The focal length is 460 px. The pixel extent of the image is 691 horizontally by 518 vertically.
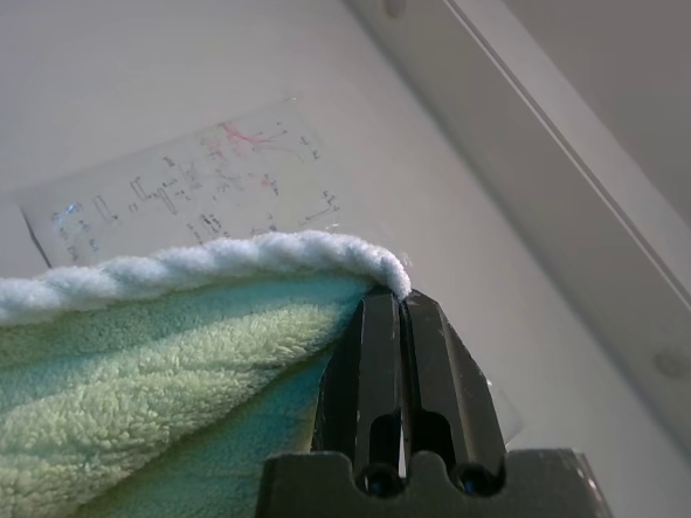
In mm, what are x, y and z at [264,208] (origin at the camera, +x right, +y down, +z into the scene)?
(-208, -130, 1194)

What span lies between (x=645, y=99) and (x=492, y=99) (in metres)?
0.375

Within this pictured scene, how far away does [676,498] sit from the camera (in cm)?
132.0

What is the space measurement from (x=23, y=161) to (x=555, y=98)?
4.342ft

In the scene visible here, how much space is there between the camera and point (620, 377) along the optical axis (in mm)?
1393

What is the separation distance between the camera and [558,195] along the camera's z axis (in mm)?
1297

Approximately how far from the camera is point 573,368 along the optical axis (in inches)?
53.07

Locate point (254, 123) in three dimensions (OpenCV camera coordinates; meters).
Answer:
(-0.248, -0.369, 1.253)

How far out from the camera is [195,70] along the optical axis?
1242 millimetres

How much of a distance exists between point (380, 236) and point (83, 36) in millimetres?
922

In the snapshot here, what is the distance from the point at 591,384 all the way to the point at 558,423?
177 mm

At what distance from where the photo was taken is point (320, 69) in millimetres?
1381

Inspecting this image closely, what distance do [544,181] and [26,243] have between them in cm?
130.6

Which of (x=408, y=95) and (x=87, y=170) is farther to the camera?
(x=408, y=95)

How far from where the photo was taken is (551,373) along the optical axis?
4.328 feet

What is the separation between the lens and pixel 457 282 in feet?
4.315

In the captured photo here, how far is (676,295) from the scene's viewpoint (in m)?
1.187

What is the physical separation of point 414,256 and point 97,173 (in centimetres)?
82.8

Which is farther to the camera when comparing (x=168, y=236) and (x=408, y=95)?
(x=408, y=95)

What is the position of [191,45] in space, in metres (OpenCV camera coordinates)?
(-0.424, -0.589, 1.259)
